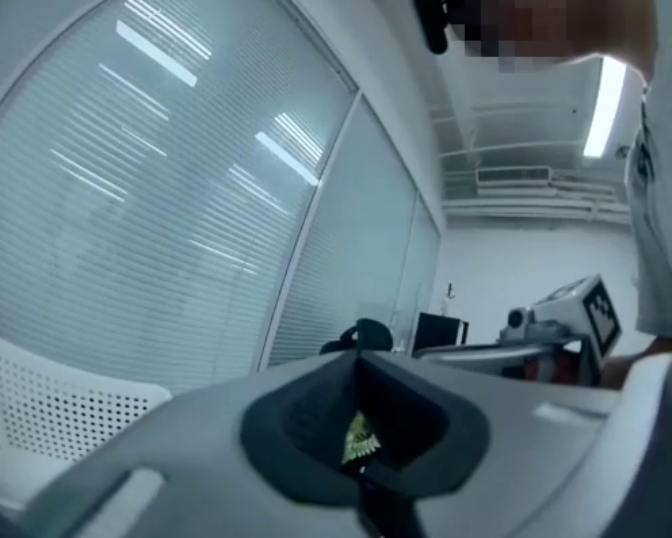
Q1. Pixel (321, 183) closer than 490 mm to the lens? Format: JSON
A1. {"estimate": false}

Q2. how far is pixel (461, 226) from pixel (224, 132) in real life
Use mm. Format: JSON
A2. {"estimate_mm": 3148}

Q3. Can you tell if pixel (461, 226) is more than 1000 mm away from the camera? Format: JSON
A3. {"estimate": true}

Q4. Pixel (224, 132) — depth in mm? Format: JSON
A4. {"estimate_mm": 567}

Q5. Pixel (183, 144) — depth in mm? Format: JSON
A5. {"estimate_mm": 485}

